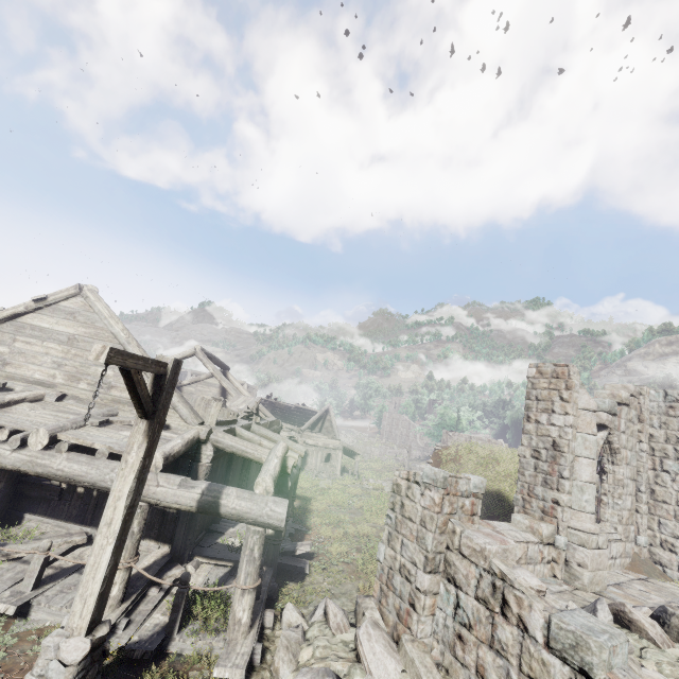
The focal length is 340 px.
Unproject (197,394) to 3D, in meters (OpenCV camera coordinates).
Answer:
(-9.58, 3.69, 22.95)

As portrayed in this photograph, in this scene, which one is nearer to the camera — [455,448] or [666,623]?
[666,623]

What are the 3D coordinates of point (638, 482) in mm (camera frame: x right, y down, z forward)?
(10185, 4866, 11578)

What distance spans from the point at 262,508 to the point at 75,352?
714cm

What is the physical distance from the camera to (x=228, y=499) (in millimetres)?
6770

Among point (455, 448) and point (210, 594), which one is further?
point (455, 448)

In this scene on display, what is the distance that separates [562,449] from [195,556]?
9909mm

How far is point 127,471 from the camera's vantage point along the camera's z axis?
4.64 metres

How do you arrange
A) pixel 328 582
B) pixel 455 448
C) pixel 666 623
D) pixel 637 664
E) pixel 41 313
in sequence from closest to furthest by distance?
pixel 637 664 < pixel 666 623 < pixel 328 582 < pixel 41 313 < pixel 455 448

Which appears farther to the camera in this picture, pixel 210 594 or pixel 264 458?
pixel 264 458

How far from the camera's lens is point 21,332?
959 centimetres

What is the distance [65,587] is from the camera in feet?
21.3

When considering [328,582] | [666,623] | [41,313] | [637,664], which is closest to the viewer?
[637,664]

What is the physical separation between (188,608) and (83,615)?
9.71 ft

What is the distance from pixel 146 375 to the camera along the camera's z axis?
372 inches

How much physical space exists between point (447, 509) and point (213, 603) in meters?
4.87

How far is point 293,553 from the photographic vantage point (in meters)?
9.54

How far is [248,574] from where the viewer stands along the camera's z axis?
21.1 feet

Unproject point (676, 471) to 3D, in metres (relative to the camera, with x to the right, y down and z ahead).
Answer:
(11.01, 4.32, 11.10)

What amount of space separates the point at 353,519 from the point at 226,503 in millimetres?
8931

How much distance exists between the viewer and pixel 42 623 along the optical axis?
5.82 meters

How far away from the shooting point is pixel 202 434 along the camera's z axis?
29.8 ft

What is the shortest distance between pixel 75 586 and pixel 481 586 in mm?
7544
